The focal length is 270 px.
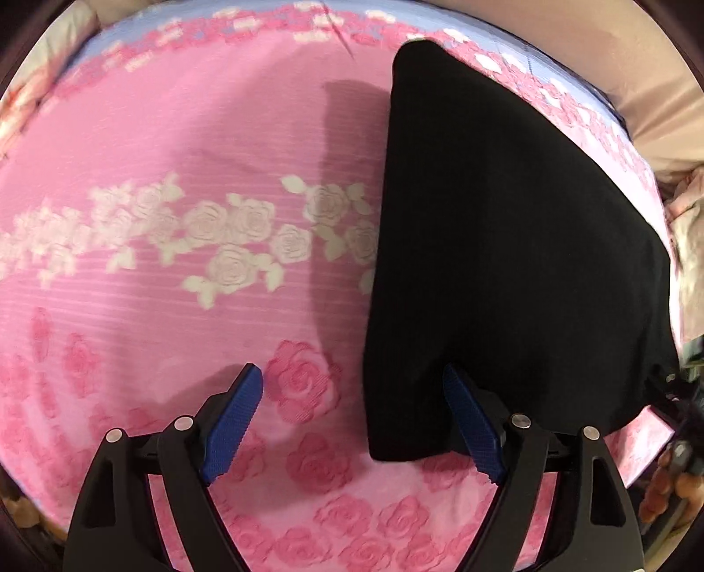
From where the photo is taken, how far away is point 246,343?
0.382 feet

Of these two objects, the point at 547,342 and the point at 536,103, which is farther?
the point at 536,103

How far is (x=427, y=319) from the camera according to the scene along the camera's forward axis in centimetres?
11.2

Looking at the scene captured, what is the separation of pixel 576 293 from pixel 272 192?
0.574 feet

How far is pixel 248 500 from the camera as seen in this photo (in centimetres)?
10.1

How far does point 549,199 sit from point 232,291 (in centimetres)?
17.2

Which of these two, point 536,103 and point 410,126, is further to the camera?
point 536,103

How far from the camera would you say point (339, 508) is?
0.356 feet

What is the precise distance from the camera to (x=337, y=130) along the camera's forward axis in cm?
14.6

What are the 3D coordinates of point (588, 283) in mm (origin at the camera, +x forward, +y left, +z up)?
(115, -137, 7)

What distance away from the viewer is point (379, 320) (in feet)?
0.387

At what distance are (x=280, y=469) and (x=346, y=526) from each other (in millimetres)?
51

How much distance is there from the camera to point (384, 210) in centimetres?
12.3

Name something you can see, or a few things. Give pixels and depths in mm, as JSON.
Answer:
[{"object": "pink rose-print bedspread", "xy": [176, 176], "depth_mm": 122}, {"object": "black pants", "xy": [506, 264], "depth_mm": 111}]

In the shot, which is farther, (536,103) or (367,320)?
(536,103)

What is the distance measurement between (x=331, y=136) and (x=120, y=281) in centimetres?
14.8

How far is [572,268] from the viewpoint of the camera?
11.4cm

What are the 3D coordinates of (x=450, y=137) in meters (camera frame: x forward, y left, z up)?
(0.113, -0.047, 0.078)
